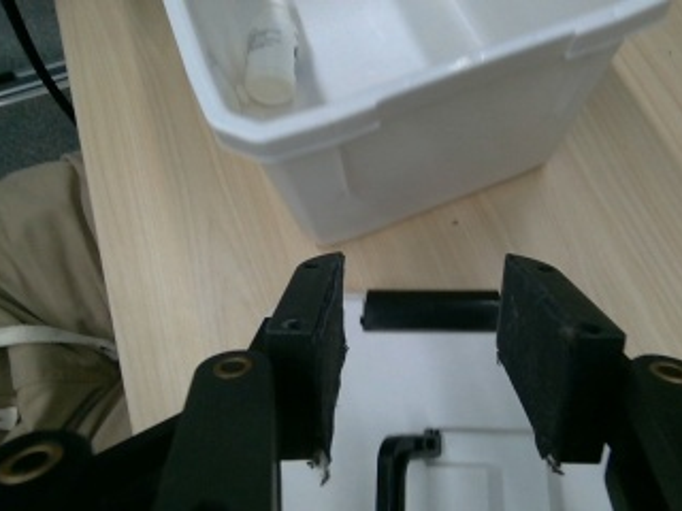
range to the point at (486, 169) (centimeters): 24.4
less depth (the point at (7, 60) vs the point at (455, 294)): point at (455, 294)
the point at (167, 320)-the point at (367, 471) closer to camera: point at (367, 471)
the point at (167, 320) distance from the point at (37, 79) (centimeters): 120.0
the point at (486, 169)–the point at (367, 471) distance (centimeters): 16.3
